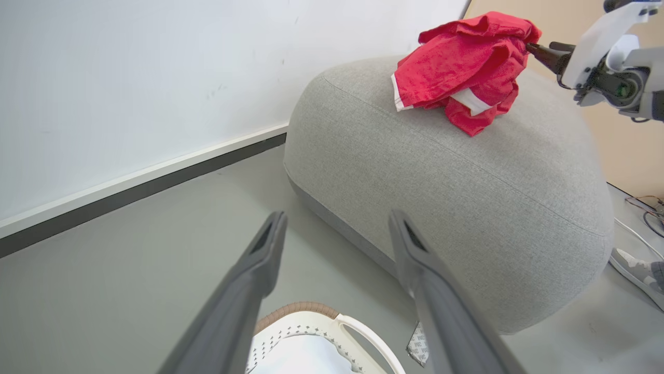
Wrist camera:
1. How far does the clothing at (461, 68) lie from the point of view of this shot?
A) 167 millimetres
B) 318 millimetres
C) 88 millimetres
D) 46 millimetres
B) 318 millimetres
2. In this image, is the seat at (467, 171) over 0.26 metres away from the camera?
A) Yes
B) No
A) Yes
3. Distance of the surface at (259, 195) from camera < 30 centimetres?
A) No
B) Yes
A) No
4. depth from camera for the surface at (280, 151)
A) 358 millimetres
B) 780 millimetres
B) 780 millimetres
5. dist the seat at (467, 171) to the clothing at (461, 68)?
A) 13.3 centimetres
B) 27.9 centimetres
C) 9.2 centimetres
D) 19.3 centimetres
A) 13.3 centimetres
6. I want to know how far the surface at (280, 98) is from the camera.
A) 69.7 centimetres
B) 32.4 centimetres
A) 69.7 centimetres
